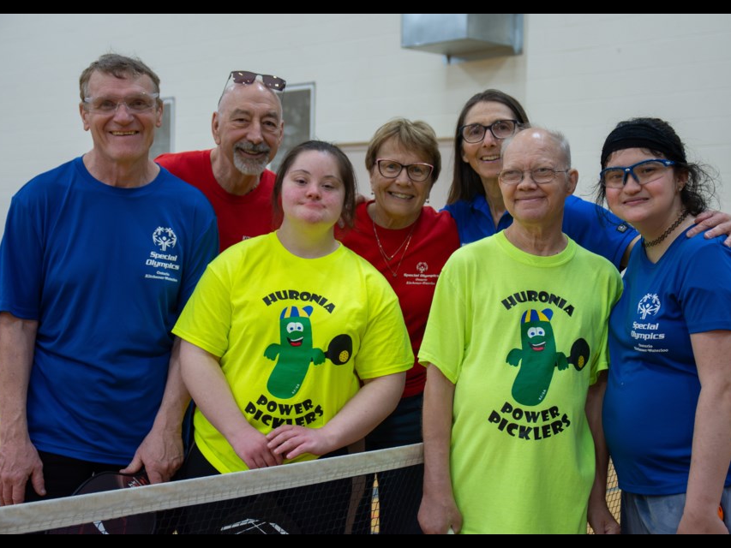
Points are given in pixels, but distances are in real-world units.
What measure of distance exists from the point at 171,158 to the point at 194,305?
3.54 feet

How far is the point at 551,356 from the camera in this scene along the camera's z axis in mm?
2173

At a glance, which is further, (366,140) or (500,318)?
(366,140)

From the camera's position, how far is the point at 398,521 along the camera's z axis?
2.43 meters

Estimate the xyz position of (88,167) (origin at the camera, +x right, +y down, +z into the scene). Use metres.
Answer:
(-0.92, -0.36, 2.51)

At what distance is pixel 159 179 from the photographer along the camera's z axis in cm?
258

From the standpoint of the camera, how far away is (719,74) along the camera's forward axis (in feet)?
22.5

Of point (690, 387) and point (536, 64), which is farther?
point (536, 64)

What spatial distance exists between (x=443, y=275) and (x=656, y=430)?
2.47ft

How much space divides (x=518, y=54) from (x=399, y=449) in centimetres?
678

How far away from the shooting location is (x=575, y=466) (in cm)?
218

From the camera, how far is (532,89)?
26.4 feet

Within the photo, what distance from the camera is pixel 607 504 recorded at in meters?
2.38

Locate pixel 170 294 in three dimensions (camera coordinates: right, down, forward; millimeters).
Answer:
(-649, 70, 2501)

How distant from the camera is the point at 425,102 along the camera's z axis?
8884 mm

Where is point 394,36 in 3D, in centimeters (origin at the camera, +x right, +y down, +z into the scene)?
(36, -291, 919)

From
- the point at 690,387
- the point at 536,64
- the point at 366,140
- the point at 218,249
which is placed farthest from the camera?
the point at 366,140

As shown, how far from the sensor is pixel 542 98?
7.97 m

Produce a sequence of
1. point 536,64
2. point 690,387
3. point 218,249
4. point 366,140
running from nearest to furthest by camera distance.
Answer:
point 690,387 < point 218,249 < point 536,64 < point 366,140

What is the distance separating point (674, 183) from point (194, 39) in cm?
1012

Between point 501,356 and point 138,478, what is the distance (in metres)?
1.22

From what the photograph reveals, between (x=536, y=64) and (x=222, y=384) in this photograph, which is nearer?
(x=222, y=384)

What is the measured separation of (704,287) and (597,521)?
0.79 meters
